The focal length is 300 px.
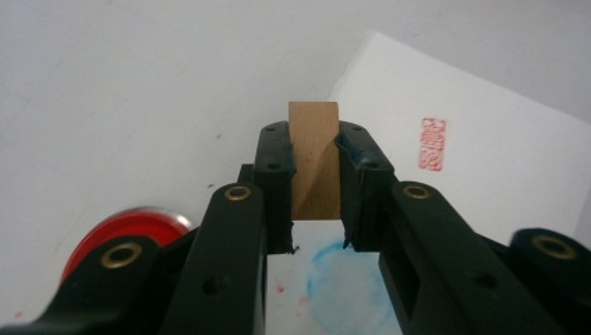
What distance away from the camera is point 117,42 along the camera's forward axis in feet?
0.69

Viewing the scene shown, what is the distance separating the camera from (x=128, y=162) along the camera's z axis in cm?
18.6

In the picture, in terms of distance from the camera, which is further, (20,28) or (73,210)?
(20,28)

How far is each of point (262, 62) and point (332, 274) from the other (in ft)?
0.46

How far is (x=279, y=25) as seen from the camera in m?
0.21

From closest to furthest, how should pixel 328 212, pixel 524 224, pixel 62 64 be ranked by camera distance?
1. pixel 328 212
2. pixel 524 224
3. pixel 62 64

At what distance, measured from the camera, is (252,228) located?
0.07m

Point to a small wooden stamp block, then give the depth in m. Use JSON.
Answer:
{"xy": [314, 140], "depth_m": 0.096}

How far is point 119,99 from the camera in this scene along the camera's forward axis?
0.20m

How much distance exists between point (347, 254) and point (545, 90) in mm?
158

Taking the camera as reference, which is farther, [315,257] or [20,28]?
[20,28]

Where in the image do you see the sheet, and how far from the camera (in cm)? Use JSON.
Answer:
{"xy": [502, 161], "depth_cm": 17.4}

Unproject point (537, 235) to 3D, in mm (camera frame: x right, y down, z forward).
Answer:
(53, 15, 66)

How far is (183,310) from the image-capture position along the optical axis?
47 mm

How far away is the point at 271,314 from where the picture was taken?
0.16 meters

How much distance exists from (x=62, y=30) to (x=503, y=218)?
1.033ft

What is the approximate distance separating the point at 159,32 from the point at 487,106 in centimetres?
22.2

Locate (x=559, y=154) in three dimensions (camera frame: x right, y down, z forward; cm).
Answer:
(15.2, -0.8, 17.3)

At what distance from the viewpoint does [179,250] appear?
0.228 ft
